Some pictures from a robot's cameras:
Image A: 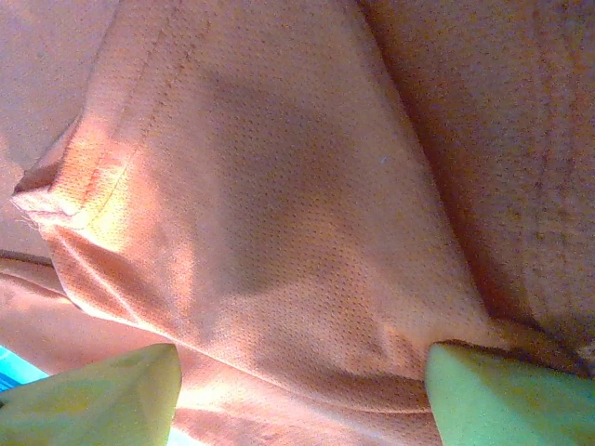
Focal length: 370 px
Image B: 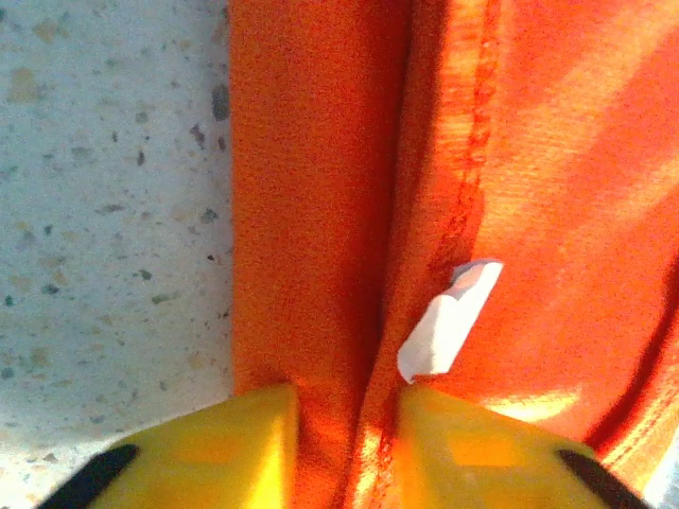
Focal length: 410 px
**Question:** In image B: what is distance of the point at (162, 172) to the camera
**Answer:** About 6.9 centimeters

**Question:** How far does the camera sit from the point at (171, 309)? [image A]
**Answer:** About 13.0 centimeters

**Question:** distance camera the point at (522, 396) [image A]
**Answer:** About 6.3 centimeters

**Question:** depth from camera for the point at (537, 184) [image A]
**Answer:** About 6.5 centimeters

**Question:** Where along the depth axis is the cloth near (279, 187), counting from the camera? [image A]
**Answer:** About 8.8 centimeters

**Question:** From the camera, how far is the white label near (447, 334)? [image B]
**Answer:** About 8.5 centimeters

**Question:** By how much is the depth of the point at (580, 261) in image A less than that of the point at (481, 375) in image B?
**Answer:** 4.0 centimeters

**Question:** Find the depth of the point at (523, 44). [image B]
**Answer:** About 7.3 centimeters

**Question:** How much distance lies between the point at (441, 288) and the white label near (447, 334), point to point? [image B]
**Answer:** About 1.0 centimeters

